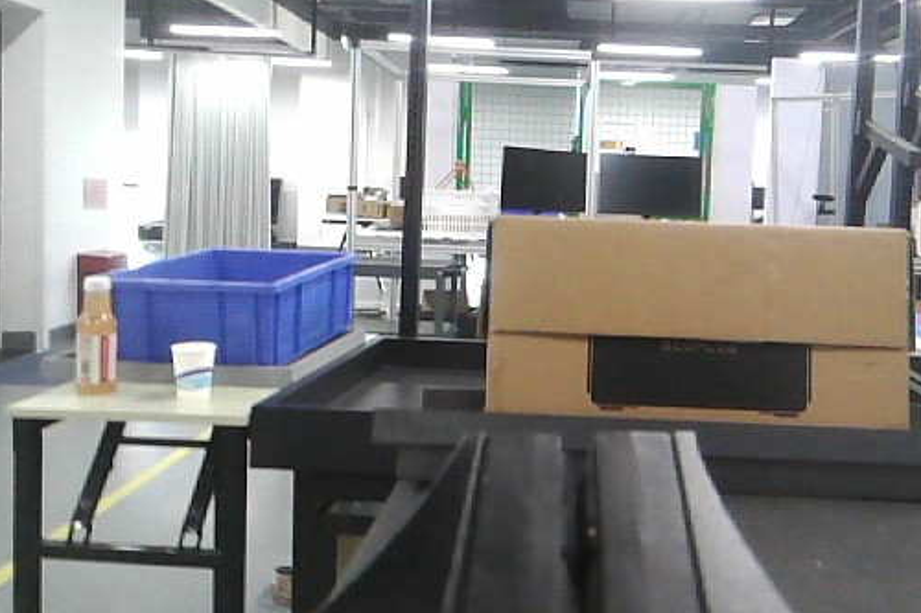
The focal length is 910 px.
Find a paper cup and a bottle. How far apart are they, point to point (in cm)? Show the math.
Paper cup: at (196, 367), depth ≈ 146.2 cm
Bottle: at (94, 337), depth ≈ 146.1 cm
Gap across the image ≈ 16.7 cm
Depth gap = 146.2 − 146.1 = 0.1 cm
Straight-line distance = √(gap across the image² + depth gap²) = √(16.7² + 0.1²) = 16.7 cm
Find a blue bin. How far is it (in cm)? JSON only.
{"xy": [233, 304], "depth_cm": 155.7}
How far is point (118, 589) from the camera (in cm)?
225.4
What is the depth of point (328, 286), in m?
1.781
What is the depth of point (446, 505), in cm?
9.8
